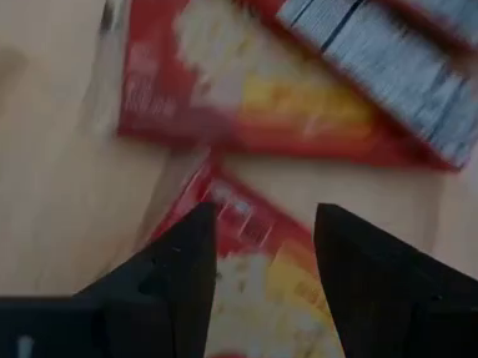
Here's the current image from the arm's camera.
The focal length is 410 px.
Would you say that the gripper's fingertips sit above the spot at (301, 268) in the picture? yes
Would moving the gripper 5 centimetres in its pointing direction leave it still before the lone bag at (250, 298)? no
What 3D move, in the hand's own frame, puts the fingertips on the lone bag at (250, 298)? left by 0.4 centimetres; down by 5.4 centimetres; forward by 3.4 centimetres
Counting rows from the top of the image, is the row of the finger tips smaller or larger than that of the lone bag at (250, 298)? smaller
